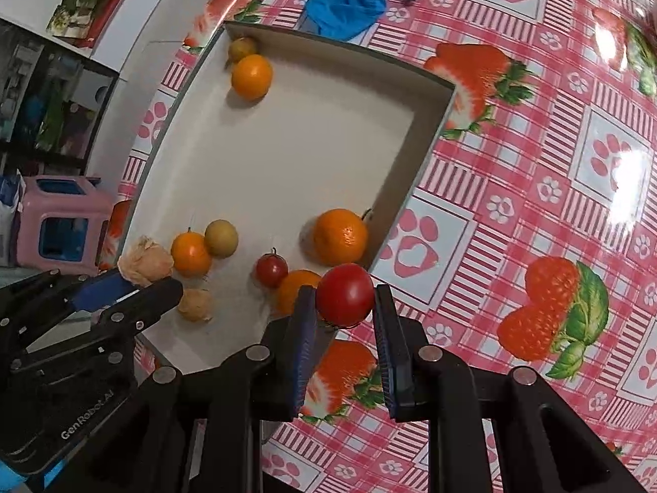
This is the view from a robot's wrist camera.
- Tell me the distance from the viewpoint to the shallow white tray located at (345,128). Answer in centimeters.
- about 21.7cm
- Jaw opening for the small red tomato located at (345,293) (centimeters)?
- about 2.2cm
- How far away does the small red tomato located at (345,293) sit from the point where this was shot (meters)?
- about 0.110m
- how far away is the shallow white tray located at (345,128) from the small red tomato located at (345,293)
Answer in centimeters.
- about 14.0cm
